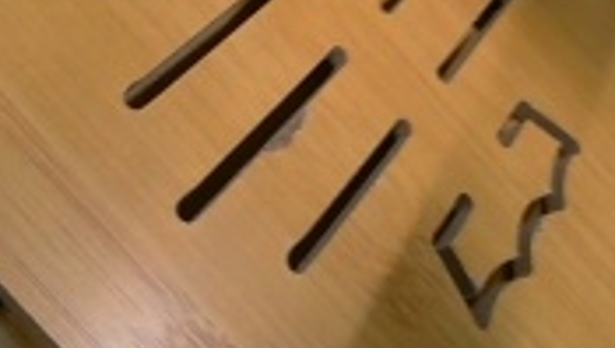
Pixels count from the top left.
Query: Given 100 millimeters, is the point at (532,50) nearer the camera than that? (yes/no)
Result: no
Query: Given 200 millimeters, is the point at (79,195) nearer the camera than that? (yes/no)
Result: yes
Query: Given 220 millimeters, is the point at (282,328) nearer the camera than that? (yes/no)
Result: yes
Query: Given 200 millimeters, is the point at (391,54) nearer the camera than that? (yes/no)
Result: yes
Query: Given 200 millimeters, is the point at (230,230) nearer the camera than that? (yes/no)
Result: yes
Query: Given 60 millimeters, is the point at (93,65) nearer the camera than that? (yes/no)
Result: no
